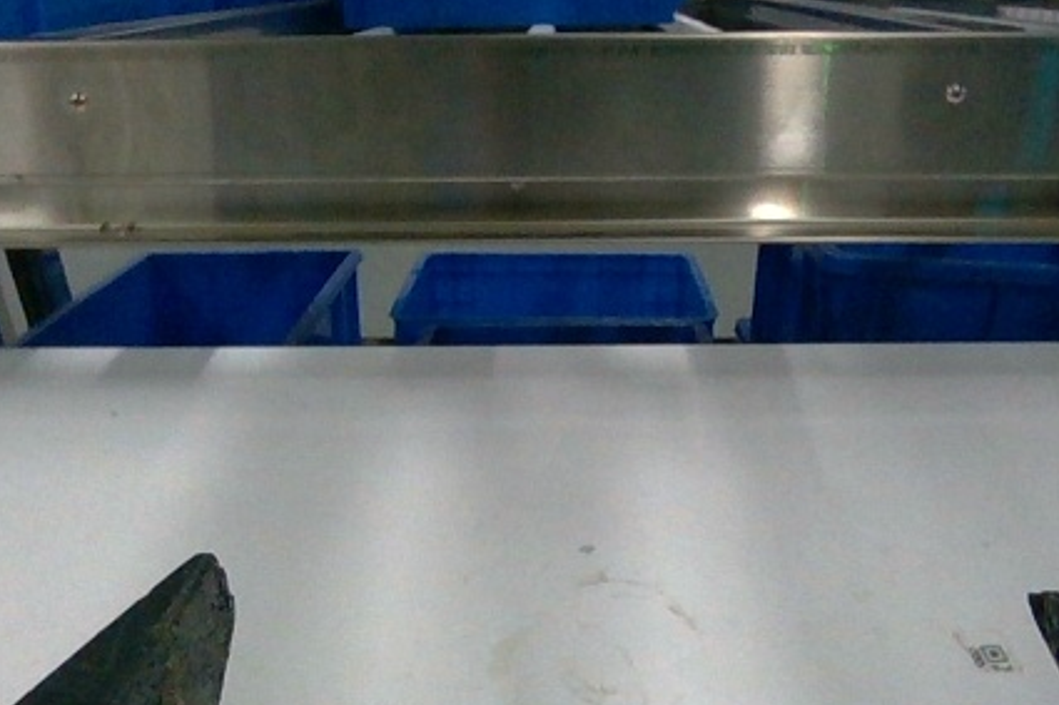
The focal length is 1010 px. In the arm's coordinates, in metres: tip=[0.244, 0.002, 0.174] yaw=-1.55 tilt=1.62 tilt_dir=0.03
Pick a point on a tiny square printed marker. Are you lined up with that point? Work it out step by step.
Tiny square printed marker: at (985, 651)
Spot straight below the gripper: below the picture
Error right in the picture ~ 0.143 m
Error up in the picture ~ 0.201 m
Picture right, in the arm's axes = (cos(yaw), sin(yaw)) = (cos(-1.55), sin(-1.55)) = (0.021, -1.000)
Picture up, in the arm's axes = (-sin(yaw), cos(yaw)) = (1.000, 0.021)
Move = error right * picture right + error up * picture up = 0.143 * (0.021, -1.000) + 0.201 * (1.000, 0.021) = (0.204, -0.139) m
New position = tip + move = (0.244, 0.002) + (0.204, -0.139) = (0.448, -0.137) m
Length of the move = sqrt(0.204**2 + (-0.139)**2) = 0.247 m
Lined up (within 0.02 m)? 0.247 >= 0.02, so no
